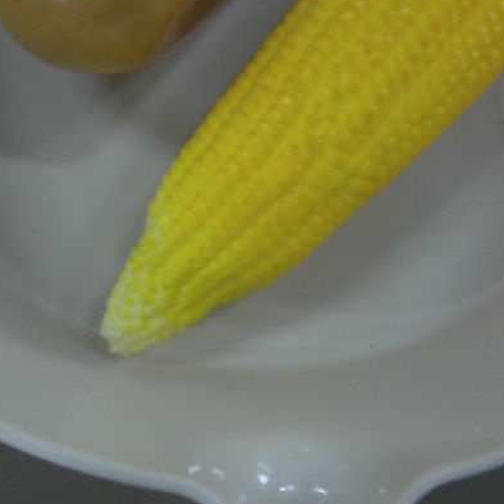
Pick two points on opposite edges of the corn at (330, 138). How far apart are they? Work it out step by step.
Actual size ≈ 4.6 cm
Opposite edges: (252, 61), (380, 188)
Size in pixels = sqrt((380 - 252)^2 + (188 - 61)^2) = 180 px
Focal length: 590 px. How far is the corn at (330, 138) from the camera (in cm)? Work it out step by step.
Distance = focal length * actual size / size in pixels = 590 * 4.6 / 180 = 15.1 cm
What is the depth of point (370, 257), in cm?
18.6
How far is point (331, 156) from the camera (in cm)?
14.2
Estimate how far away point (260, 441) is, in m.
0.15
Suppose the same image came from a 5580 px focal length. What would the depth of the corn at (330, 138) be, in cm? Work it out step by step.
Distance = focal length * actual size / size in pixels = 5580 * 4.6 / 180 = 142.6 cm
